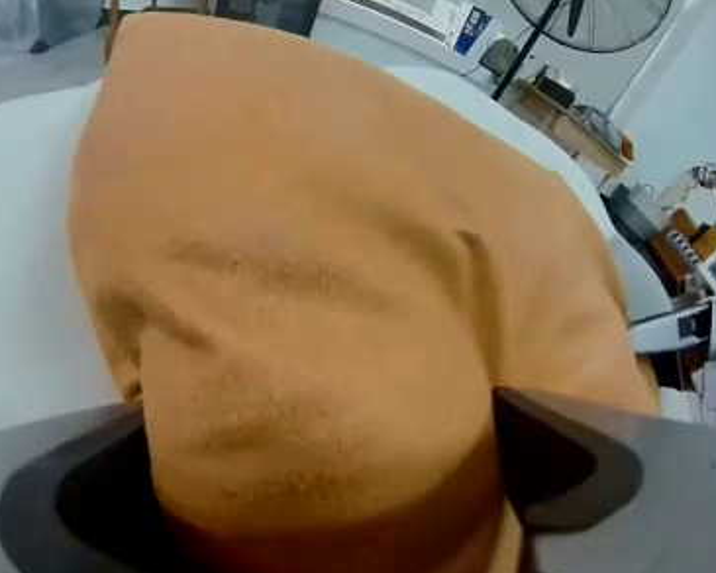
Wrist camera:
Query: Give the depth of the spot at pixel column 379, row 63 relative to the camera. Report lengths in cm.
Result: Approximately 132 cm.
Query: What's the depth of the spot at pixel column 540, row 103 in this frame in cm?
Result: Approximately 125 cm.
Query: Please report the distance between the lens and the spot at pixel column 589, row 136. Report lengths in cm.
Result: Approximately 125 cm.
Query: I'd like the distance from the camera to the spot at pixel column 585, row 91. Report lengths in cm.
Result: Approximately 163 cm.
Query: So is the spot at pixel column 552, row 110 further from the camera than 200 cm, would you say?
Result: No.
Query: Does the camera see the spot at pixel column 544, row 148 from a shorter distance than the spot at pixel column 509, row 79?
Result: Yes.
